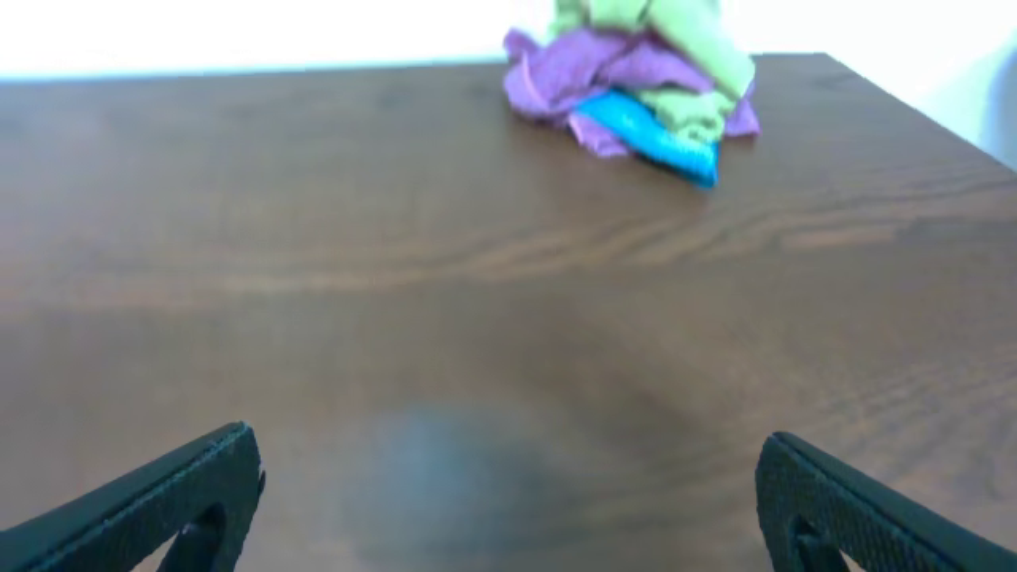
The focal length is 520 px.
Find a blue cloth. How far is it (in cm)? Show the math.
Location: (626, 118)
Endpoints: (588, 99), (715, 168)
Apparent span = √((715 − 588)² + (168 − 99)²) = 145 px
True span ≈ 12.2 cm
Depth = focal length × true span / apparent span = 520 × 12.2 / 145 = 43.8 cm
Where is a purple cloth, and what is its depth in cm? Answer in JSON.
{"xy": [591, 61], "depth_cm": 42.3}
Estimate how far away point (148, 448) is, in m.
0.242
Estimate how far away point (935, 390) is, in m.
0.284
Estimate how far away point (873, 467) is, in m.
0.250
